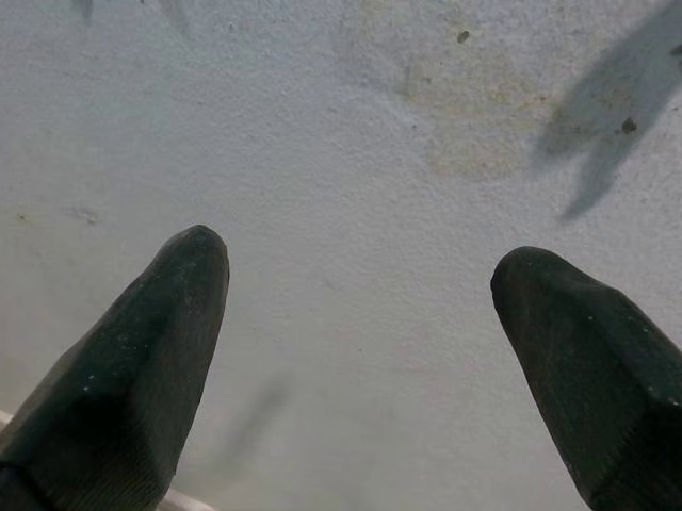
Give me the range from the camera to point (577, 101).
153 mm
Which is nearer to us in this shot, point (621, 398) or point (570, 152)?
point (621, 398)
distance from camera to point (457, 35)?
154 mm
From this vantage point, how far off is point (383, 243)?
221 mm
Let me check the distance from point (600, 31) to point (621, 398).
128 mm
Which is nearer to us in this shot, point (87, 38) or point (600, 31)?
point (600, 31)
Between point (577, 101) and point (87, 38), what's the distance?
220 mm
